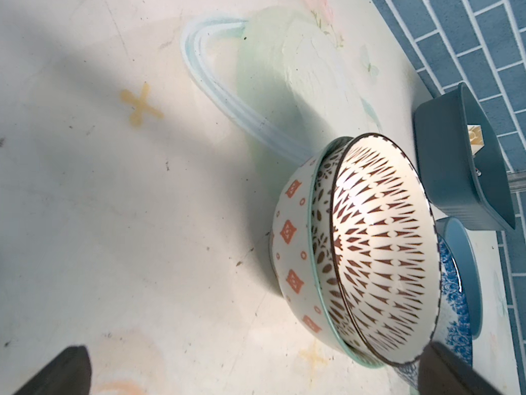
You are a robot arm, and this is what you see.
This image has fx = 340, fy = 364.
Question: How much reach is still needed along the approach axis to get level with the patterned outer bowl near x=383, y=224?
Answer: Approximately 12.5 centimeters.

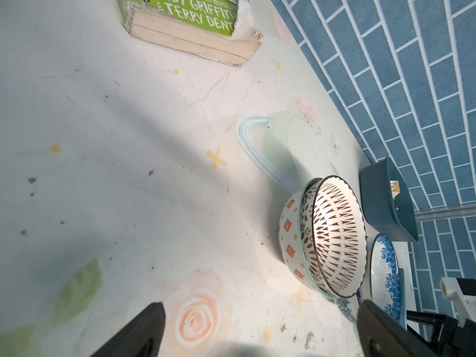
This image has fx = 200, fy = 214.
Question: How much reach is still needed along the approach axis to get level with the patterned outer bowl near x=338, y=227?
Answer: Approximately 14.5 centimeters.

